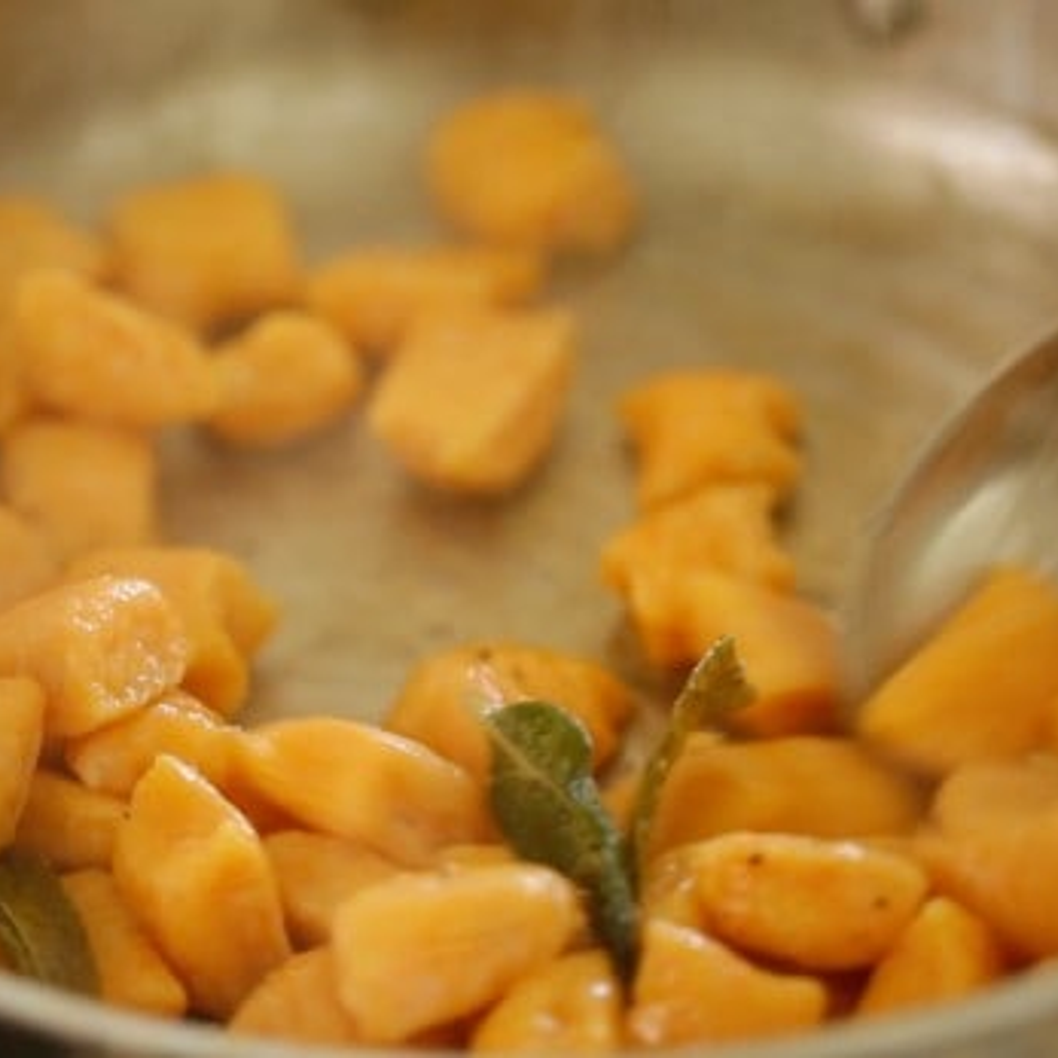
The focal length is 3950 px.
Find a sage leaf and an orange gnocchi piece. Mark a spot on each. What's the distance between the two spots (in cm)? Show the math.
Sage leaf: pixel (562, 815), depth ≈ 43.8 cm
Orange gnocchi piece: pixel (983, 678), depth ≈ 46.0 cm
Offset across the image ≈ 5.2 cm
Depth offset = 46.0 − 43.8 = 2.2 cm
Straight-line distance = √(offset across the image² + depth offset²) = √(5.2² + 2.2²) = 5.6 cm
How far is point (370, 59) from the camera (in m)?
0.586
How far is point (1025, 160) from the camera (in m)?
0.569
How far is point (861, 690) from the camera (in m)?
0.473
